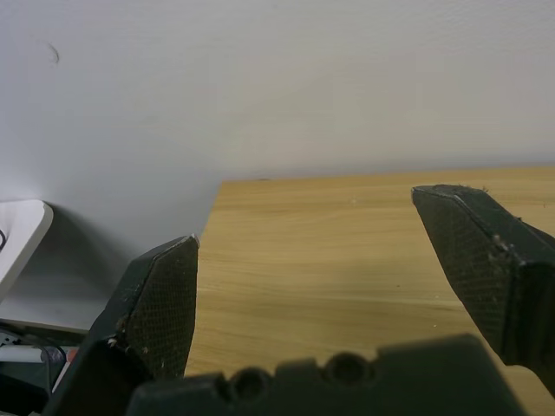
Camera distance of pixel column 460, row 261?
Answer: approx. 3.1 inches
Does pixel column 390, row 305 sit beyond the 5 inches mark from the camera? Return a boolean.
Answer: true
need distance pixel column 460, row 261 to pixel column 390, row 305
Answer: approx. 5.1 inches
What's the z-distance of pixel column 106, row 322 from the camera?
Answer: approx. 2.6 inches
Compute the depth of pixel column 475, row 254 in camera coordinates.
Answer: approx. 2.9 inches
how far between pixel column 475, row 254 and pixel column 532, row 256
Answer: approx. 0.5 inches
